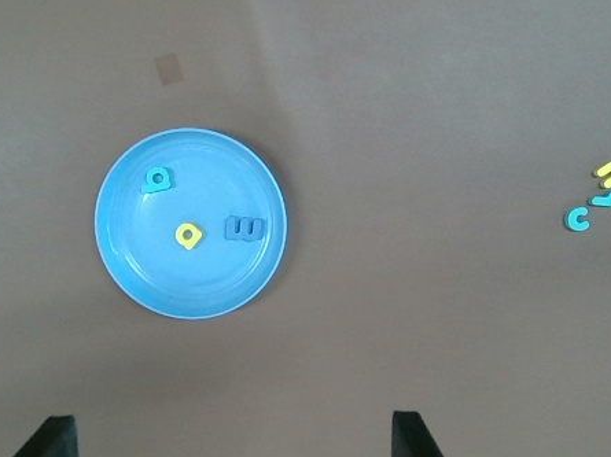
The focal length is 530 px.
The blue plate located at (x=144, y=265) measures 19.8 cm across.
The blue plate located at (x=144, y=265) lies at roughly 56.9 cm from the camera.
